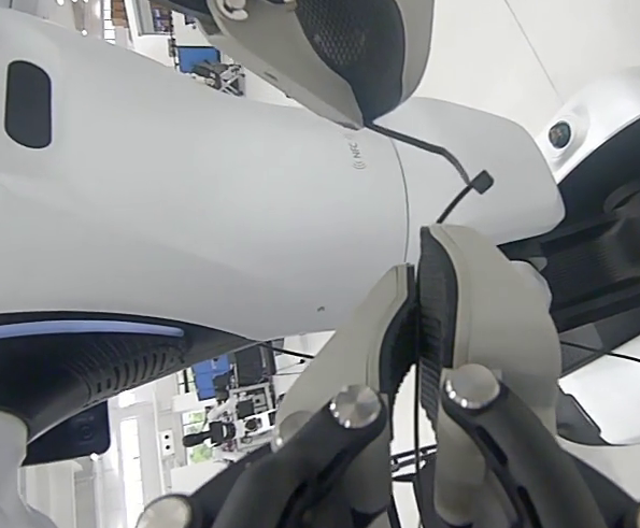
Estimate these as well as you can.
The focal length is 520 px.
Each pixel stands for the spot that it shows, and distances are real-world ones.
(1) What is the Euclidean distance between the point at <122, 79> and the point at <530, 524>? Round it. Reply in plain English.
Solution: I get 37 centimeters.
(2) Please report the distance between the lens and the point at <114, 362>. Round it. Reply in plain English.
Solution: Roughly 35 centimeters.
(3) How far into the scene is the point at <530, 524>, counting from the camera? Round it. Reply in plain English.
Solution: Looks like 7 centimeters.
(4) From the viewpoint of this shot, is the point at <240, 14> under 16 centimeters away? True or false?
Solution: True
